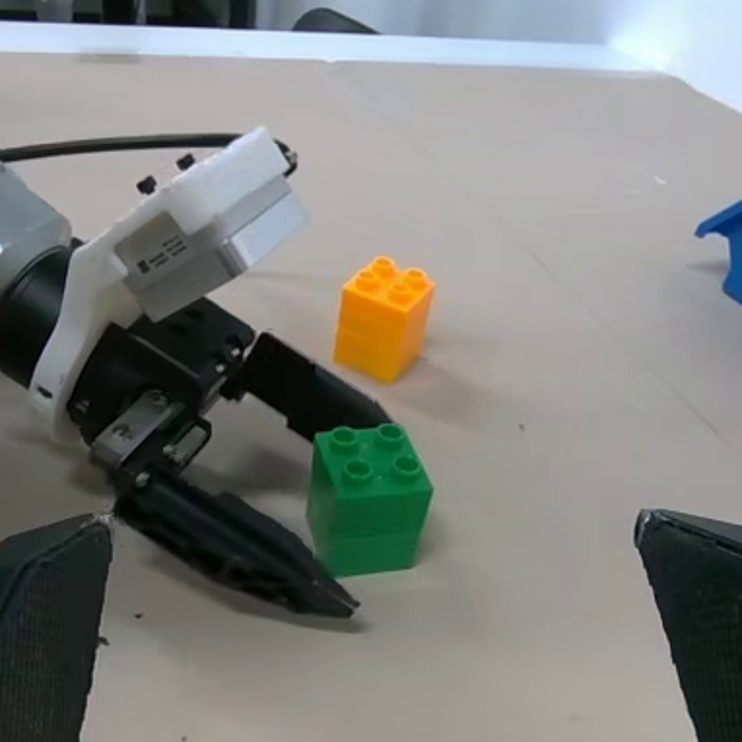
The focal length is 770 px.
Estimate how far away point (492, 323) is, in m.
0.38
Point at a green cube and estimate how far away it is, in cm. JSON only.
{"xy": [370, 498], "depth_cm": 22.4}
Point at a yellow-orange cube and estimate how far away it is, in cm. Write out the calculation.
Location: (387, 313)
Opposite edges: (369, 377), (395, 263)
Apparent size = √((395 − 369)² + (377 − 263)²) = 117 px
Real size ≈ 4.9 cm
Depth = focal length × real size / apparent size = 770 × 4.9 / 117 = 32.2 cm
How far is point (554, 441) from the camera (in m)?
0.31
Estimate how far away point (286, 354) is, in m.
0.27
